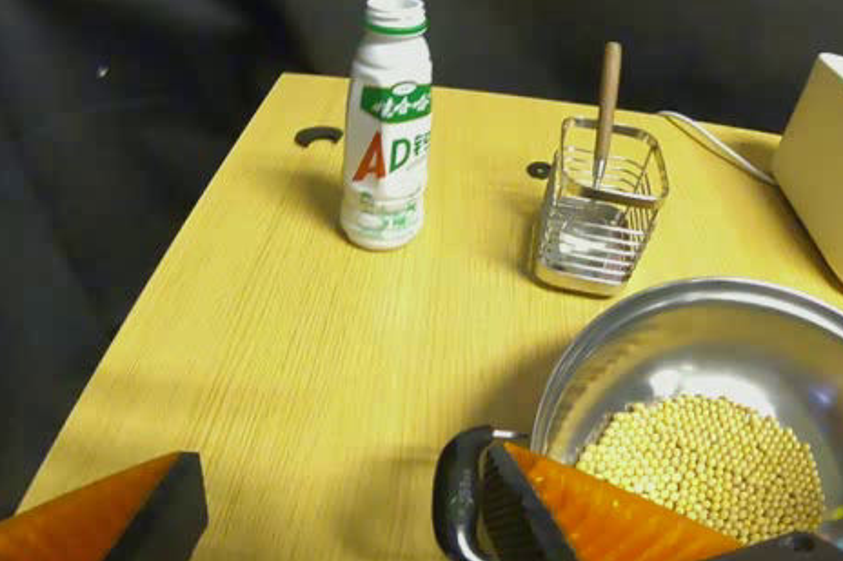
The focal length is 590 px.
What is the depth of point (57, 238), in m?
0.704
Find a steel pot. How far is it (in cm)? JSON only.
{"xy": [825, 374], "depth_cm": 27.8}
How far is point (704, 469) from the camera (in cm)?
26.8
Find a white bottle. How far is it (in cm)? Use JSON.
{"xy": [389, 147], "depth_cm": 37.2}
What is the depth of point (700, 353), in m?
0.320
